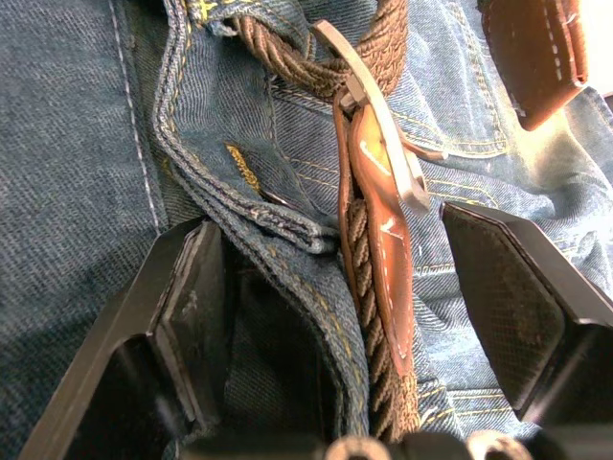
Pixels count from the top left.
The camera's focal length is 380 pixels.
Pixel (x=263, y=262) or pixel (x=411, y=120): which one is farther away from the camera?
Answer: Pixel (x=411, y=120).
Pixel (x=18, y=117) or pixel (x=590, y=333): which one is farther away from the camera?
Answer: Pixel (x=18, y=117).
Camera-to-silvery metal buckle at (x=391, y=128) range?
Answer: 8.3 centimetres.
